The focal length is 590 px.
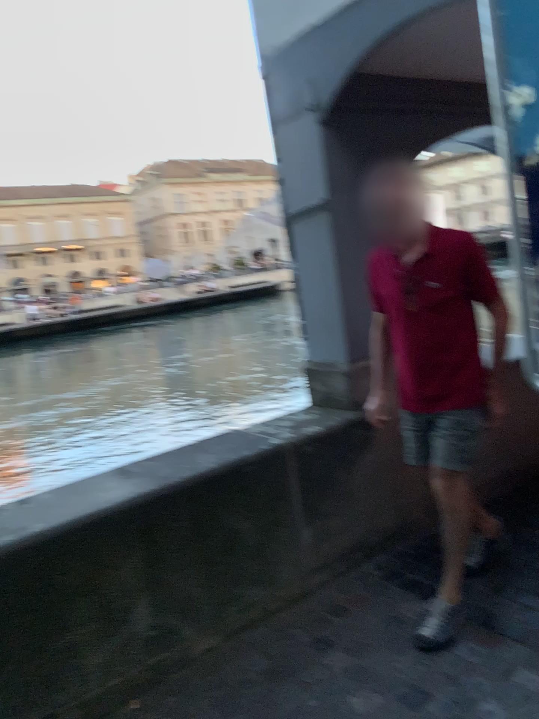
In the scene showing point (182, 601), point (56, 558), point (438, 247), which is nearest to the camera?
point (56, 558)

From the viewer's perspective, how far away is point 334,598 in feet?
8.09

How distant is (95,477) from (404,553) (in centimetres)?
144

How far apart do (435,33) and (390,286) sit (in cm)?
109

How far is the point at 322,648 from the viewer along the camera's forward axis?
2.17 metres

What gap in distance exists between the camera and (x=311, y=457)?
2.56m

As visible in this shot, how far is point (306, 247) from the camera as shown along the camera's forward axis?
2.79 m

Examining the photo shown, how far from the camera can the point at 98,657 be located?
2.01m

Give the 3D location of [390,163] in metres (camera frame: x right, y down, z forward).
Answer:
(0.60, -0.92, 2.89)

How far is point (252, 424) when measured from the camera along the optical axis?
2.72 metres

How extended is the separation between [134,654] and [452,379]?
1491mm

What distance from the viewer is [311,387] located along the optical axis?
2955mm

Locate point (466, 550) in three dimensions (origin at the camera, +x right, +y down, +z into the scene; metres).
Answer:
(0.89, 0.90, 2.68)

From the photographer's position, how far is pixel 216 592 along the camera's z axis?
7.52 ft

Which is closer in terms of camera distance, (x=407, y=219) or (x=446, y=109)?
(x=407, y=219)

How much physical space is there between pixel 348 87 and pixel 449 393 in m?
1.51

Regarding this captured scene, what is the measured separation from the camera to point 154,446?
2.58 m

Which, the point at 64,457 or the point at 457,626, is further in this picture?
the point at 64,457

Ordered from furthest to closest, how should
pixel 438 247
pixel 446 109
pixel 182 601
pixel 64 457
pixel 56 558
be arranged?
pixel 446 109 → pixel 64 457 → pixel 182 601 → pixel 438 247 → pixel 56 558

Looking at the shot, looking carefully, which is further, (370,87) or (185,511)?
(370,87)

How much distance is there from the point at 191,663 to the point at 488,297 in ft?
5.60

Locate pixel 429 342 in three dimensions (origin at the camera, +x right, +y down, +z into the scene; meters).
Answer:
(0.58, -0.03, 2.12)

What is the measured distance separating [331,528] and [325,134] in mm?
1747
